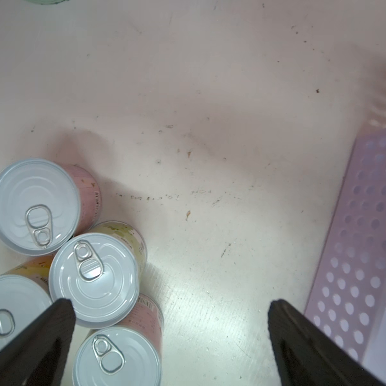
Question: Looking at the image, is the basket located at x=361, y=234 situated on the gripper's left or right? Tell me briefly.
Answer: My answer: right.

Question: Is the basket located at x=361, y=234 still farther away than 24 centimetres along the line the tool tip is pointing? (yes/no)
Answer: No

